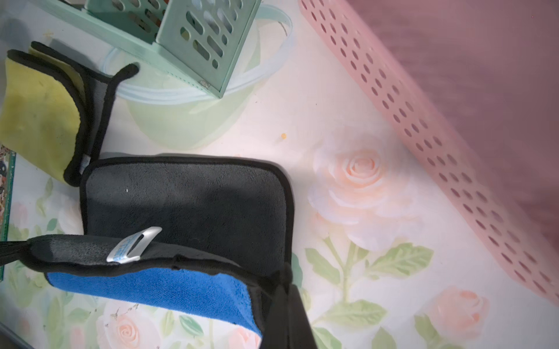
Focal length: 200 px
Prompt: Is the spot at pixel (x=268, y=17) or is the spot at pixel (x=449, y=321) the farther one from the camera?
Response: the spot at pixel (x=268, y=17)

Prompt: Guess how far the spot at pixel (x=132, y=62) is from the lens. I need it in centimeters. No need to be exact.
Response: 27 cm

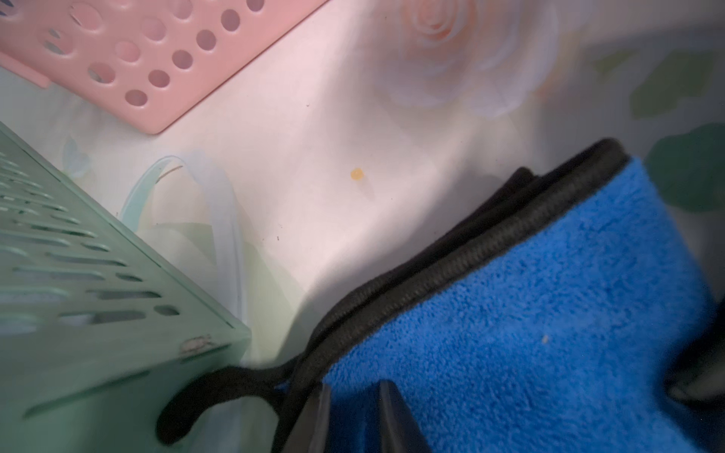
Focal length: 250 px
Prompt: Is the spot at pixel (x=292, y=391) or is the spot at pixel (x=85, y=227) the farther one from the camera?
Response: the spot at pixel (x=85, y=227)

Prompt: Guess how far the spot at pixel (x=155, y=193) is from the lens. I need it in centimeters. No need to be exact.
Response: 14 cm

